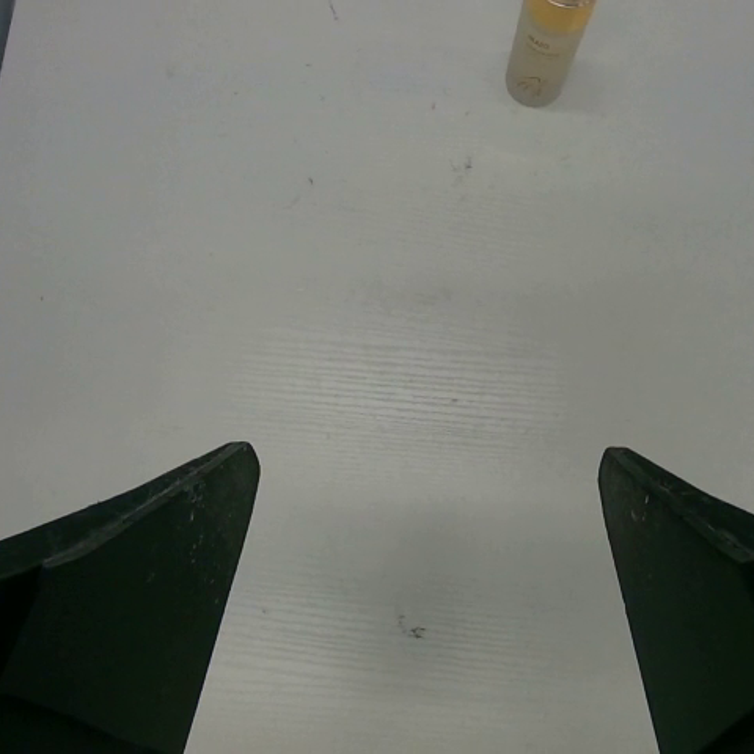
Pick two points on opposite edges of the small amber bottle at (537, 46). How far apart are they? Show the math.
Real size ≈ 3.4 cm
Opposite edges: (514, 41), (573, 55)
Apparent size = sqrt((573 - 514)^2 + (55 - 41)^2) = 61 px
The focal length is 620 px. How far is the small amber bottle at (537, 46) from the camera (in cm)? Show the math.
Depth = focal length * real size / apparent size = 620 * 3.4 / 61 = 34.6 cm
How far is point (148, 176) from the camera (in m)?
0.362
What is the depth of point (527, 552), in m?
0.345
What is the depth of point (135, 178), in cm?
36.2
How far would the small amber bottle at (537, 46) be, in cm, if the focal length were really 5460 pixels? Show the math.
Depth = focal length * real size / apparent size = 5460 * 3.4 / 61 = 304.3 cm
